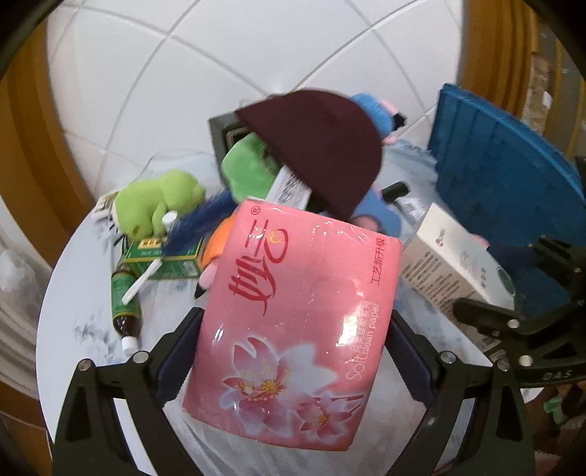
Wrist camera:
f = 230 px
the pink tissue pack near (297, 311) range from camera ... 3.7 inches.
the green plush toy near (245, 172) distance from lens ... 12.2 inches.
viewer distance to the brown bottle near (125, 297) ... 10.7 inches.
